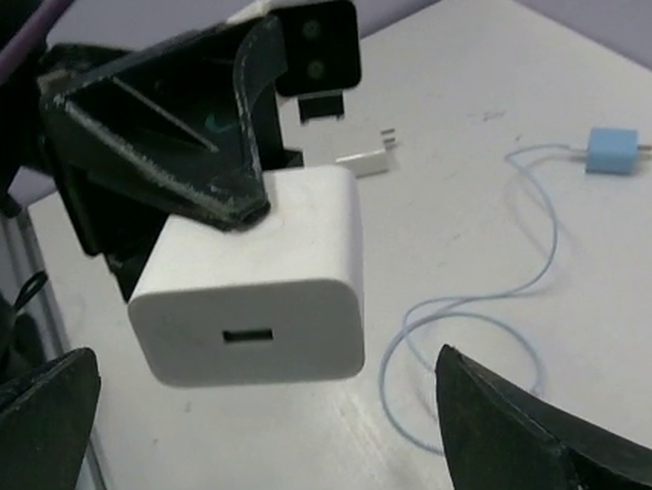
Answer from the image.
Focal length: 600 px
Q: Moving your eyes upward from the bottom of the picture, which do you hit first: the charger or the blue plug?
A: the charger
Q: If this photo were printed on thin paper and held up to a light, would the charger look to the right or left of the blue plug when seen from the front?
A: left
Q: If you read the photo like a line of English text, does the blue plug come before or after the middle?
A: after
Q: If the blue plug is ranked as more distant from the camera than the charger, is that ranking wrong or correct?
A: correct
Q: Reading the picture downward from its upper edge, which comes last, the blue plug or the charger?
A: the charger
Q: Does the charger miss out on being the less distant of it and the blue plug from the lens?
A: no
